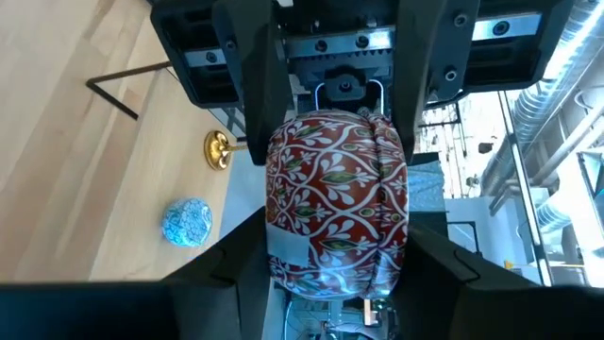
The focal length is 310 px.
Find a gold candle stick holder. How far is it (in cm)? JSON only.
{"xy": [219, 150], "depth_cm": 50.4}
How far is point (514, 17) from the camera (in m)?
0.14
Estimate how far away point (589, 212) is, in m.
3.17
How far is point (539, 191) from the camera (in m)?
3.99
